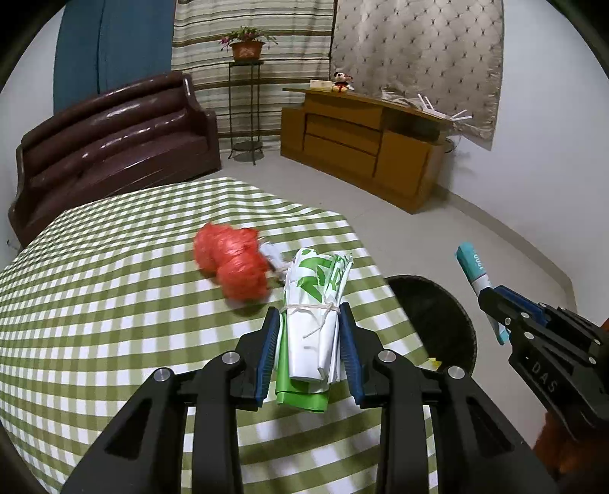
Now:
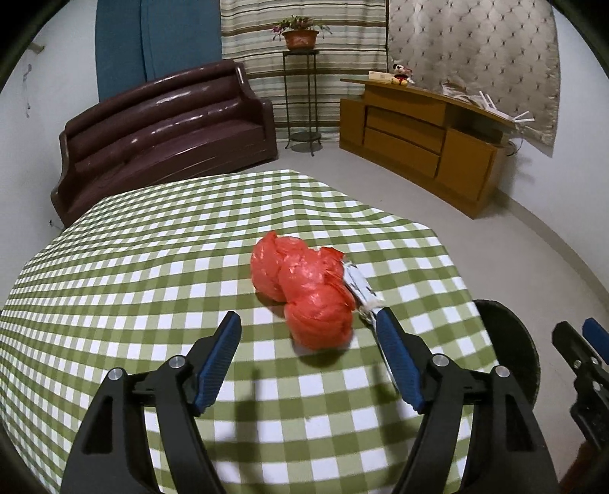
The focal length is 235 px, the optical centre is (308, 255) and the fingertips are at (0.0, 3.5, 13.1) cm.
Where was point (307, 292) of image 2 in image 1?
[230, 257]
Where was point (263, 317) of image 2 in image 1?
[204, 286]
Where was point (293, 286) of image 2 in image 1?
[221, 254]
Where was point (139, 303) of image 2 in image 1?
[108, 289]
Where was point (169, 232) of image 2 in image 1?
[128, 234]
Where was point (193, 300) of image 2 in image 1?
[151, 280]
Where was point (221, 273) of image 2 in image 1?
[172, 258]
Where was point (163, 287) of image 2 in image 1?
[127, 274]
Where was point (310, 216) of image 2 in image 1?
[241, 213]
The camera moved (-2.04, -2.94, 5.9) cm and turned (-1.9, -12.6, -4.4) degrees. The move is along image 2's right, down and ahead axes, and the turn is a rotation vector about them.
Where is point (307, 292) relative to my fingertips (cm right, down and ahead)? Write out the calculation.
Same point in image 1: (230, 257)
Lens distortion: small
Without the rotation = (230, 257) rotated by (1.9, 12.6, 4.4) degrees = (285, 245)
Disparity in y = 245 - 292 = -47 px
Pixels from centre = 245 - 255 = -10 px
Depth = (focal length * move down - pixels from centre * move ahead) / disparity = (235 * (-2.94) - (-10) * 5.9) / (-47) = (-690.9 - (-59)) / (-47) = -631.9 / (-47) = 13.4 cm
Right of the camera = (x - centre x) * depth / focal length = (307 - 308) * 13.4 / 235 = -0.1 cm
Down from the camera = (y - centre y) * depth / focal length = (292 - 255) * 13.4 / 235 = 2.1 cm
From the fingertips = (right, down, depth) - fingertips = (-0.1, 2.1, 13.4) - (0.0, 3.5, 13.1) = (-0.1, -1.4, 0.3) cm
If I closed now, would that point be between the fingertips? maybe
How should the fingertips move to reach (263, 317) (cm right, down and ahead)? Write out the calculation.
Same point in image 1: (204, 286)
Lens distortion: small
Without the rotation = (204, 286) rotated by (1.9, 12.6, 4.4) degrees = (260, 271)
Disparity in y = 271 - 317 = -46 px
Pixels from centre = 271 - 255 = 16 px
Depth = (focal length * move down - pixels from centre * move ahead) / disparity = (235 * (-2.94) - 16 * 5.9) / (-46) = (-690.9 - 94.4) / (-46) = -785.3 / (-46) = 17.1 cm
Right of the camera ≈ -3.4 cm
Down from the camera ≈ 4.8 cm
From the fingertips = (right, down, depth) - fingertips = (-3.4, 4.8, 17.1) - (0.0, 3.5, 13.1) = (-3.4, 1.3, 4.0) cm
If I closed now, would that point be between the fingertips? no
